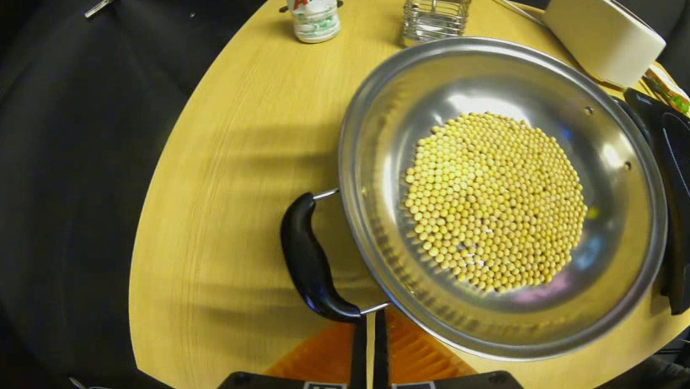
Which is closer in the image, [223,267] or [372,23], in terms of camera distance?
[223,267]

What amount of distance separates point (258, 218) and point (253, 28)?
367 millimetres

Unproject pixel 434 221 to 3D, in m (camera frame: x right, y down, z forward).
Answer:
(0.065, 0.023, 0.193)

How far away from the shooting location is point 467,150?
21.4 centimetres

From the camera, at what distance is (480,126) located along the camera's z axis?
220mm

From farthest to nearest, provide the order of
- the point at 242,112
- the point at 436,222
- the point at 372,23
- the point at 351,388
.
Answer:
the point at 372,23
the point at 242,112
the point at 436,222
the point at 351,388

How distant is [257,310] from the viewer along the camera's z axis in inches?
7.40

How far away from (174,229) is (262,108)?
0.542 feet

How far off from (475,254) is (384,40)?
32.3cm

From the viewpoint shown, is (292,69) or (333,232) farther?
(292,69)

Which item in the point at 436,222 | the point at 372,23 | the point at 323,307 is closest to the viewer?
the point at 323,307

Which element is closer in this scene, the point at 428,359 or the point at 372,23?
the point at 428,359

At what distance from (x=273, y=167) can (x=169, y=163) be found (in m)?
0.126

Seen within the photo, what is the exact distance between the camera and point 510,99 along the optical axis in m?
0.215

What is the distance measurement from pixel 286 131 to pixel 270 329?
0.201 meters

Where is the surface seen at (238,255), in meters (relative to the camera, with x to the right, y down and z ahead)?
(-0.089, 0.056, 0.208)

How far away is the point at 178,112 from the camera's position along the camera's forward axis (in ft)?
1.936

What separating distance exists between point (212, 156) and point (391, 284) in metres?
0.219

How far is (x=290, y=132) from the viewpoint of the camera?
0.842 feet

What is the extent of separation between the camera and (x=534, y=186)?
0.196 meters

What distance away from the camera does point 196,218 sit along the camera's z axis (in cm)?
22.2

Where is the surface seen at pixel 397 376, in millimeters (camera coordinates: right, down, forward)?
(16, 74, 76)

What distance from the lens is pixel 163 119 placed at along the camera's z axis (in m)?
0.554
